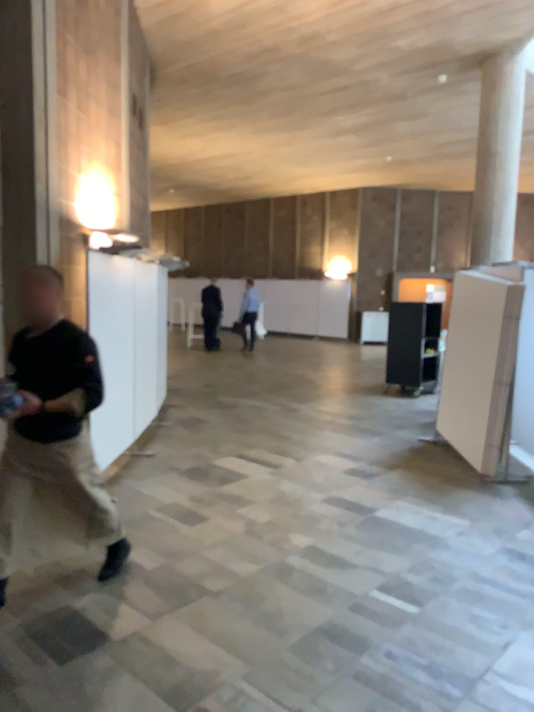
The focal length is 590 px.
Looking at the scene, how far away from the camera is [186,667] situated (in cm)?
263

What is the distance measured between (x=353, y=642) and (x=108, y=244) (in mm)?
3471

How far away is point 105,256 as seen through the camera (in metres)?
4.97

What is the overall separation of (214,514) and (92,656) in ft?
5.59

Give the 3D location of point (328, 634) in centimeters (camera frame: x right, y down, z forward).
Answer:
(30, 138, 290)

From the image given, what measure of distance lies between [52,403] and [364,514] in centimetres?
253

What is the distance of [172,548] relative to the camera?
3773mm

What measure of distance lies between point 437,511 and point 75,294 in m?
3.32

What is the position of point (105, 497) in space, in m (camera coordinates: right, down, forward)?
(-0.93, 0.82, 3.36)

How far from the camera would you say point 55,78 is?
4.25 m

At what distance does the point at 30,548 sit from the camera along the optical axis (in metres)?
3.01

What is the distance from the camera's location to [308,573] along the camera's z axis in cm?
350

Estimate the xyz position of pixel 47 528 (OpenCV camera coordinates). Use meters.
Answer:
(-1.16, 0.92, 3.09)

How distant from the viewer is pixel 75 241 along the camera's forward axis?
186 inches

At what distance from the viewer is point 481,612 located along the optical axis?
312 cm

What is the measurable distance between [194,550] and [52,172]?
9.45 ft

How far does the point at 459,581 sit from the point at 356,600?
0.68 m

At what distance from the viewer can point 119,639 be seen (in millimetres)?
2809
